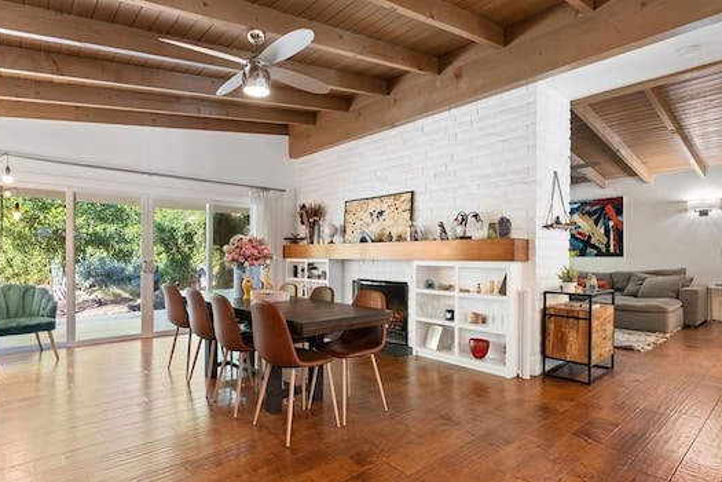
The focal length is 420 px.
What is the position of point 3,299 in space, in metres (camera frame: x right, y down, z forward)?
(-3.76, 0.61, 4.13)

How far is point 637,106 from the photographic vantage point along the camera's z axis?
5401mm

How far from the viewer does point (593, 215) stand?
909cm

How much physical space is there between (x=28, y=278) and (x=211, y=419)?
3.55 metres

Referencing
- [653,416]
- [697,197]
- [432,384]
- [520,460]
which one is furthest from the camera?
[697,197]

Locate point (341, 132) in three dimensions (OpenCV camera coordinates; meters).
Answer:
(-0.28, -1.47, 5.78)

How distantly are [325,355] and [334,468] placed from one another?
2.46ft

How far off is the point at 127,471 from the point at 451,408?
2154 mm

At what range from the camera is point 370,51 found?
379cm

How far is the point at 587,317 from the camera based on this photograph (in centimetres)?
380

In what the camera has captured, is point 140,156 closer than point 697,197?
Yes

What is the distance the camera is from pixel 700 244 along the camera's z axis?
7809mm

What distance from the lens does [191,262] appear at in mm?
5916

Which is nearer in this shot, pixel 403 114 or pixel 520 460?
pixel 520 460

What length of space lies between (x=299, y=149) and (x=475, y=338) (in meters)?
3.99

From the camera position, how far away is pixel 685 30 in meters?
3.04

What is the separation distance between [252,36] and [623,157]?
21.4ft

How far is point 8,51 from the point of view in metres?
3.48

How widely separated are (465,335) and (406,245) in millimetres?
1152

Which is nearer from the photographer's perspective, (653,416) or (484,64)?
(653,416)

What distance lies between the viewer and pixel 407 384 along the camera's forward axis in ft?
11.9

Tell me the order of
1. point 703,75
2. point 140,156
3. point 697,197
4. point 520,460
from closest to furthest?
1. point 520,460
2. point 703,75
3. point 140,156
4. point 697,197

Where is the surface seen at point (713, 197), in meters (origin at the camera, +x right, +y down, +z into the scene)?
(6.11, -0.73, 7.71)
